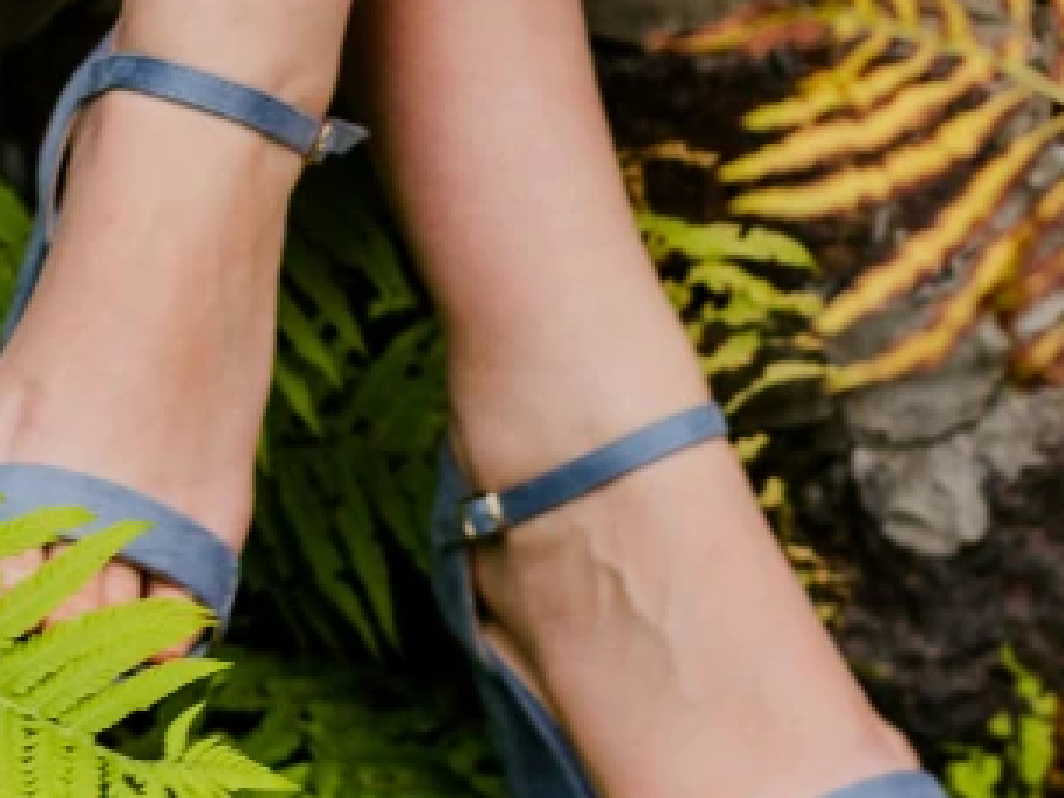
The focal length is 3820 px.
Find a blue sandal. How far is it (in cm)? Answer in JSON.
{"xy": [89, 491], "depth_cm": 114.7}
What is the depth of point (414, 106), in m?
1.26
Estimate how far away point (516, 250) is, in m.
1.26
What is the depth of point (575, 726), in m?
1.26
